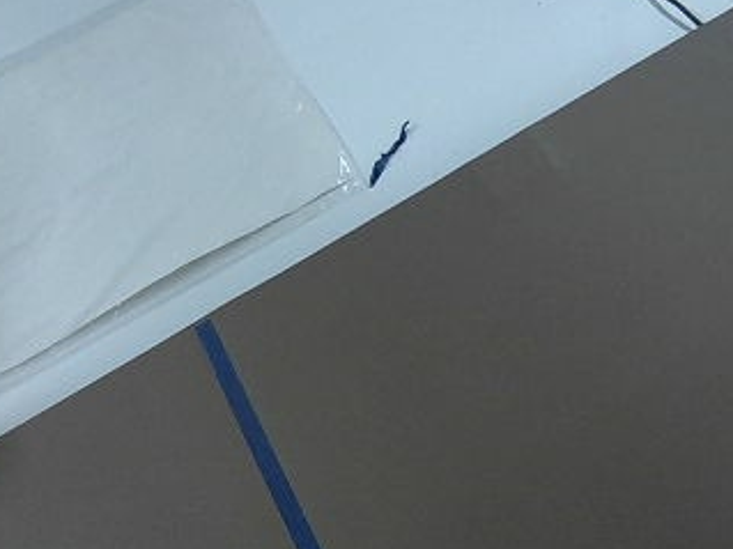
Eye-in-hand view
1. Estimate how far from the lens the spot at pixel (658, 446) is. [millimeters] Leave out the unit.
493
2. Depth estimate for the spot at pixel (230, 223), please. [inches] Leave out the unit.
29.8
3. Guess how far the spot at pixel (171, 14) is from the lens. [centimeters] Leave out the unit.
87.8
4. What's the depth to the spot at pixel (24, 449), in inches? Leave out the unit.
23.1
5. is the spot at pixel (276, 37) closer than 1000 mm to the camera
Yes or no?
Yes
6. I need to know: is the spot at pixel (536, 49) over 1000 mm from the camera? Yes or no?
No
